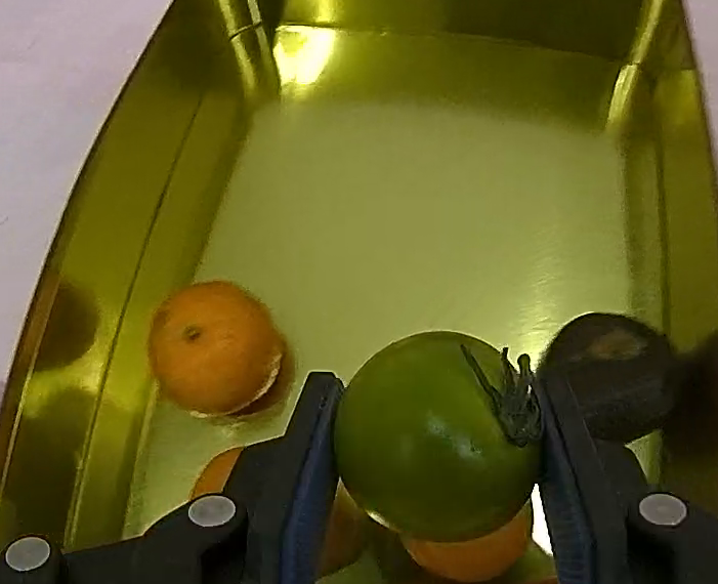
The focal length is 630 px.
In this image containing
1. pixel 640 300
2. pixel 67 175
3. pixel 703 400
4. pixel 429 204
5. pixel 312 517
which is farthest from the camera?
pixel 67 175

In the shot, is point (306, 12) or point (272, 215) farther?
point (306, 12)

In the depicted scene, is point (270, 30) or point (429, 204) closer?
point (429, 204)

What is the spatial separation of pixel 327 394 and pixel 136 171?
0.123 meters

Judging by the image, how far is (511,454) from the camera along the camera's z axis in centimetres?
9.5

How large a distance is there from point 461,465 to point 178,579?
46 mm

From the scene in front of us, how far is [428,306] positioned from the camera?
194mm

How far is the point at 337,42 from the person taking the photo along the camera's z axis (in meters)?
0.240

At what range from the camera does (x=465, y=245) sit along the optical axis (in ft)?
0.659

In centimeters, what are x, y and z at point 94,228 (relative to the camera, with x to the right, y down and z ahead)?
(-7.9, -1.7, 17.7)

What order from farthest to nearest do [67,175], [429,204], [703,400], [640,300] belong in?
[67,175] → [429,204] → [640,300] → [703,400]

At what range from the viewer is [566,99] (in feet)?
0.717

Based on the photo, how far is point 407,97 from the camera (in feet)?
0.740

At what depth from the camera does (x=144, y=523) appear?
176 mm

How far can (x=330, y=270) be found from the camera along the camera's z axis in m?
0.202

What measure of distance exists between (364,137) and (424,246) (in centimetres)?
4.8

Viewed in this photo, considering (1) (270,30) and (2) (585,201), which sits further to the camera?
(1) (270,30)

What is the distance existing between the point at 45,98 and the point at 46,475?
0.172 m

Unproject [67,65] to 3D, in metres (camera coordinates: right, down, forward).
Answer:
(-0.139, -0.101, 0.259)

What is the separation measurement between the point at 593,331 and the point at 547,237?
0.147ft

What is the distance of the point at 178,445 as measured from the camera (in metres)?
0.185

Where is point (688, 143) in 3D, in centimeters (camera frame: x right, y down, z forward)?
(9.9, -4.3, 16.8)

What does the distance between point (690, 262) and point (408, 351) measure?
4.13 inches
